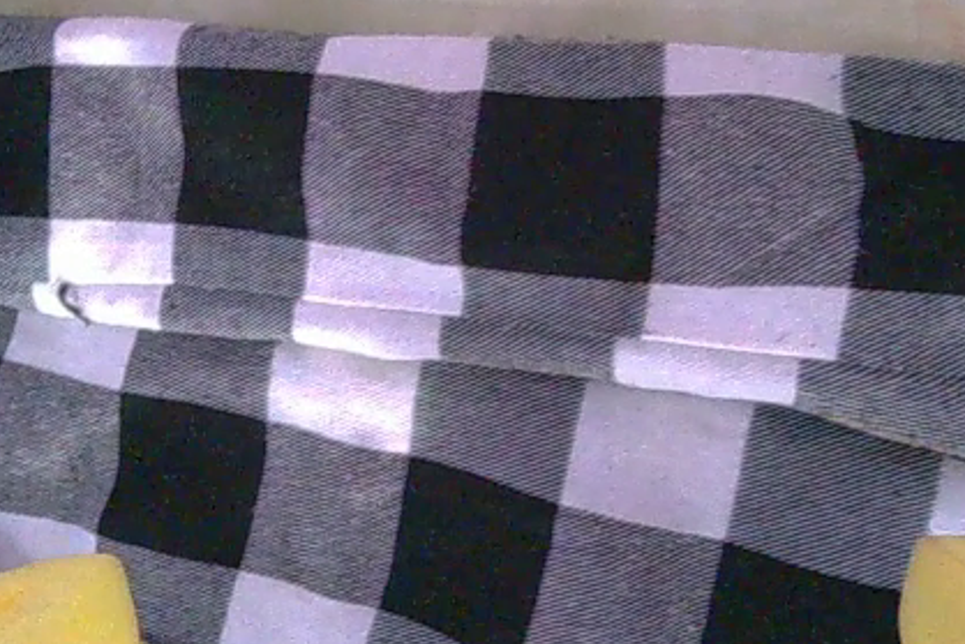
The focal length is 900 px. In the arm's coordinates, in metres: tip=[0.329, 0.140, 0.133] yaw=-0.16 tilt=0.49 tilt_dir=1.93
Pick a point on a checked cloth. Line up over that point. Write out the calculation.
Checked cloth: at (518, 375)
Spot straight below the gripper: (643, 393)
Offset right in the image ≈ -0.028 m
Offset up in the image ≈ 0.004 m
Image right, in the arm's axes = (cos(yaw), sin(yaw)) = (cos(-0.16), sin(-0.16)) = (0.987, -0.159)
Image up, in the arm's axes = (-sin(yaw), cos(yaw)) = (0.159, 0.987)
Move = offset right × image right + offset up × image up = -0.028 × (0.987, -0.159) + 0.004 × (0.159, 0.987) = (-0.027, 0.008) m
Goal = tip + move = (0.329, 0.140) + (-0.027, 0.008) = (0.302, 0.148) m
Distance to move = √((-0.027)² + 0.008²) = 0.028 m
Lined up already (within 0.02 m)? 0.028 ≥ 0.02, so no
